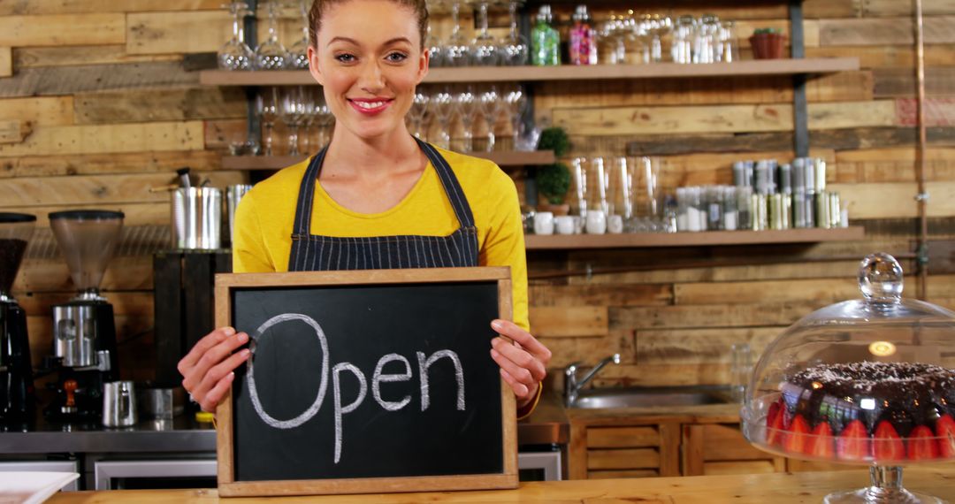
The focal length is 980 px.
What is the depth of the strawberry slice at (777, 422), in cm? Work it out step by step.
Endpoints: (777, 399), (777, 445)
Physical span ≈ 6.3 cm
Span in the image = 445 - 399 = 46 px
Distance = focal length × physical span / span in the image = 980 × 6.3 / 46 = 134.2 cm
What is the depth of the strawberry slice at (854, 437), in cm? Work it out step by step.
Endpoints: (856, 419), (856, 460)
Physical span ≈ 5.2 cm
Span in the image = 460 - 419 = 41 px
Distance = focal length × physical span / span in the image = 980 × 5.2 / 41 = 124.3 cm
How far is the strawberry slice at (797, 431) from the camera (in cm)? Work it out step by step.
Endpoints: (800, 414), (791, 452)
Physical span ≈ 5.2 cm
Span in the image = √((800 - 791)² + (452 - 414)²) = 39 px
Distance = focal length × physical span / span in the image = 980 × 5.2 / 39 = 130.7 cm
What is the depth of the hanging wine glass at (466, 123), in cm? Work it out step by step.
Endpoints: (467, 85), (467, 153)
Physical span ≈ 24.4 cm
Span in the image = 153 - 85 = 68 px
Distance = focal length × physical span / span in the image = 980 × 24.4 / 68 = 351.6 cm
